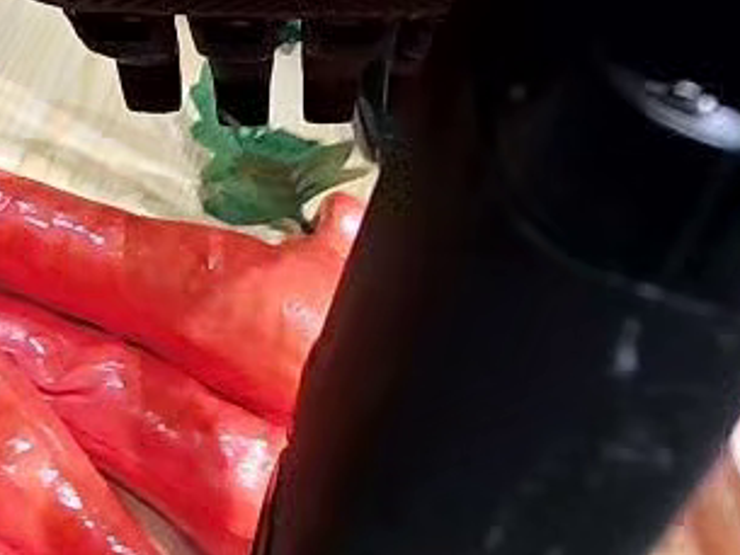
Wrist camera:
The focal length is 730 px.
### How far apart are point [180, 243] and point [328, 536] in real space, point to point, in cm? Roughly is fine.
11 centimeters

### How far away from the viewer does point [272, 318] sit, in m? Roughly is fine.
0.16 meters

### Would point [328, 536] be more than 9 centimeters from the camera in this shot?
no

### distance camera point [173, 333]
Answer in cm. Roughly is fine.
16 centimeters

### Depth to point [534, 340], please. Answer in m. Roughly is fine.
0.06 meters

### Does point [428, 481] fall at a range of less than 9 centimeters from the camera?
yes

